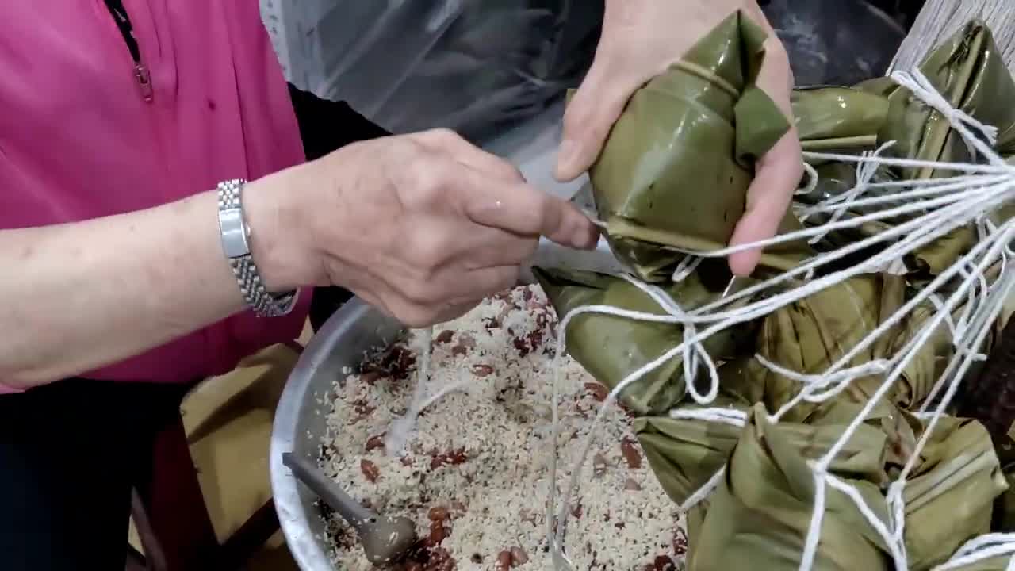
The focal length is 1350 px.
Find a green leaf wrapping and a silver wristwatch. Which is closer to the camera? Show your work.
Green leaf wrapping: pixel (689, 155), depth ≈ 47.2 cm
Silver wristwatch: pixel (243, 256), depth ≈ 53.9 cm
Depths: 47.2 < 53.9
Closer: green leaf wrapping
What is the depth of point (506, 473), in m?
0.659
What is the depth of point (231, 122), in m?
0.646
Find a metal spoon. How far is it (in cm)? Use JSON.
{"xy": [361, 519], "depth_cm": 61.8}
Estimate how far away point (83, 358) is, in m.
0.564
